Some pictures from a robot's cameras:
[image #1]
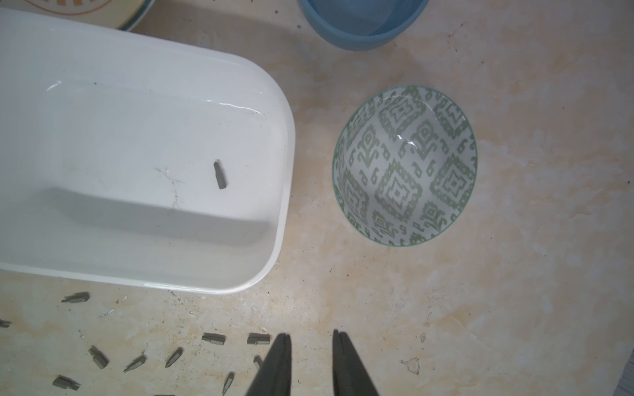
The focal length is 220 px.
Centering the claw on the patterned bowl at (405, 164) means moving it 86 mm right and 24 mm up.
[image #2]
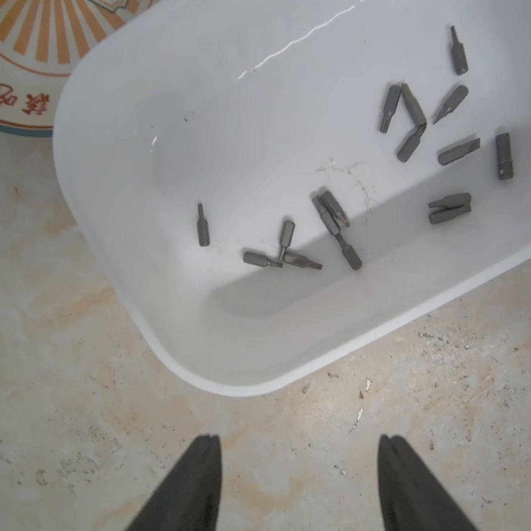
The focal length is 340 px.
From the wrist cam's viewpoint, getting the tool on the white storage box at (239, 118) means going up.
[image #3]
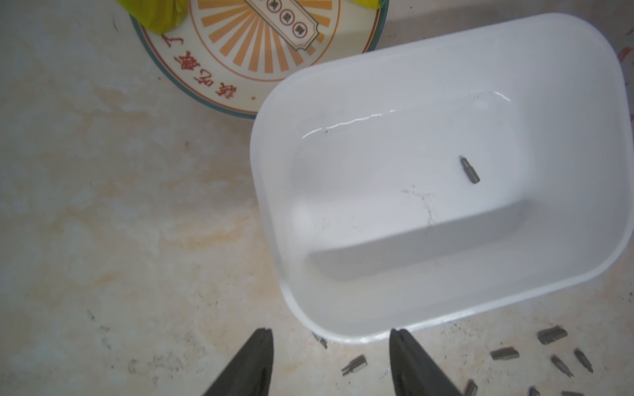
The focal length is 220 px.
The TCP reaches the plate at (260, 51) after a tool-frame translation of 51 mm left, 113 mm up and 158 mm forward.
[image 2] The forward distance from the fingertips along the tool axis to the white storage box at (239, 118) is 150 mm.
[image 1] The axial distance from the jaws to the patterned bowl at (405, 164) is 158 mm.
